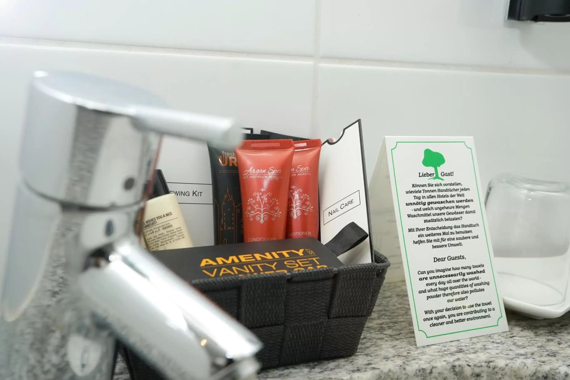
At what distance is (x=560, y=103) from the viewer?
1.92 feet

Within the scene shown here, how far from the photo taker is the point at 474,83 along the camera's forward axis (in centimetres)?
55

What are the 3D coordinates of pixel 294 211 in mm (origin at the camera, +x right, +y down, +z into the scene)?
(9, 20, 445)

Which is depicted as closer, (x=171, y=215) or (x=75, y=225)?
(x=75, y=225)

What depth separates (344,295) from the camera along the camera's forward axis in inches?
14.4

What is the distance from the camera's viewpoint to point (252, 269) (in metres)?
0.34

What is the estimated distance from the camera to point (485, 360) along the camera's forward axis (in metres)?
0.40

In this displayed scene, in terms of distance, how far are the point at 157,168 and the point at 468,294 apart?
1.07 ft

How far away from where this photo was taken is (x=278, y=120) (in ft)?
1.64

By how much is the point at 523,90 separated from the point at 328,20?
0.27 metres

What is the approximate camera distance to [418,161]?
1.50ft

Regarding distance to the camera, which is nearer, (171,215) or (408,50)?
(171,215)

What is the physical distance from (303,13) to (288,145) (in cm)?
15

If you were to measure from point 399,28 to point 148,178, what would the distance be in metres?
0.39

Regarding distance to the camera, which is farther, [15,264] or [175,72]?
[175,72]

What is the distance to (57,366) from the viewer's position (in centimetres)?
24

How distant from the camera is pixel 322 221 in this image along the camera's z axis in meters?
0.46

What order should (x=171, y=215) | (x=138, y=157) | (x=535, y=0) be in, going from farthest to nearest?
1. (x=535, y=0)
2. (x=171, y=215)
3. (x=138, y=157)

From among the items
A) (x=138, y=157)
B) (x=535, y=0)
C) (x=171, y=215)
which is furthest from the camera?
(x=535, y=0)

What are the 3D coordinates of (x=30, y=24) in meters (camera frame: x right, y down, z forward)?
(-0.23, -0.15, 0.42)

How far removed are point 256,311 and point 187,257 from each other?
7 cm

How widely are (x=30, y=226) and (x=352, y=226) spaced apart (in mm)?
251

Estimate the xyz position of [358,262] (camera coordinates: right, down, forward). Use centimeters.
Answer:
(6, 6, 40)
